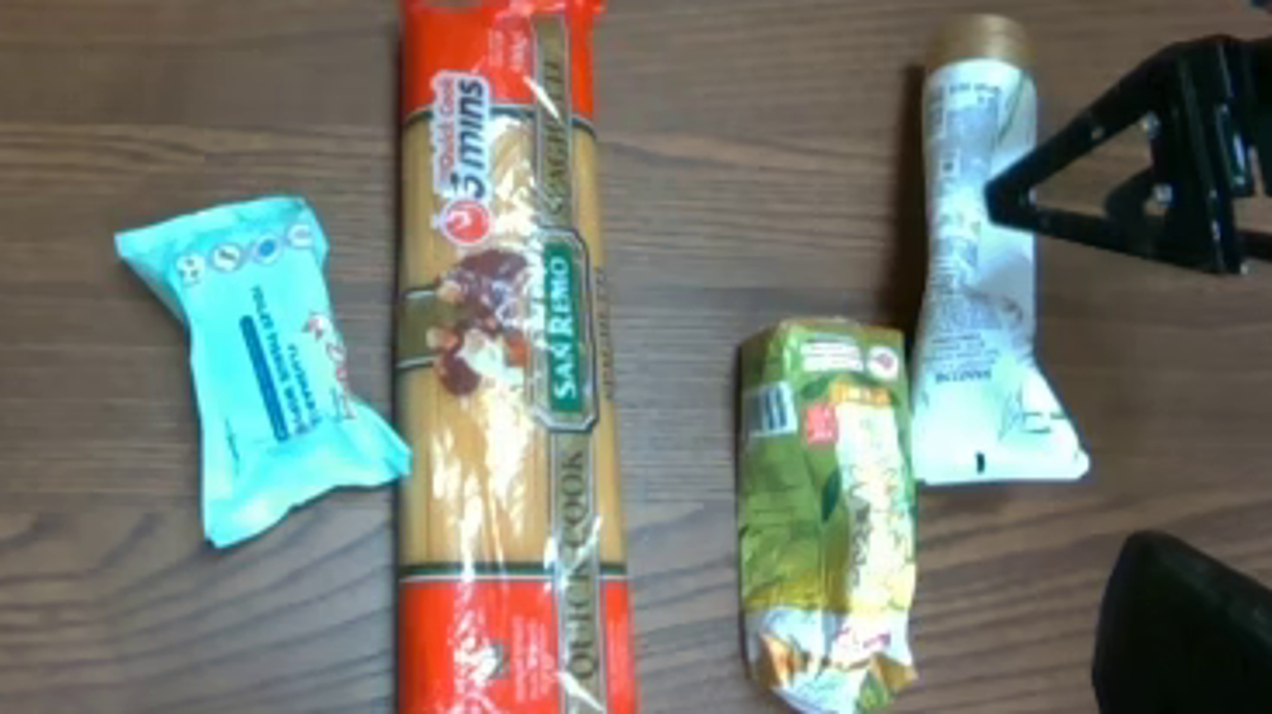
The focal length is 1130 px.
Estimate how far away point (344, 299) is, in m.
0.46
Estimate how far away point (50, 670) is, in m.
0.39
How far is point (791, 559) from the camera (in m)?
0.42
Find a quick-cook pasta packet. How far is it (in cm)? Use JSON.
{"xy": [518, 632], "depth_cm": 38.6}
